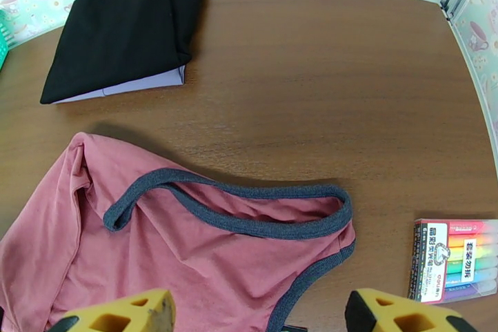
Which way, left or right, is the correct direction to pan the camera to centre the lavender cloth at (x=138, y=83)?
left
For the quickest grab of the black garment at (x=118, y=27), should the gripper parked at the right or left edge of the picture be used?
left
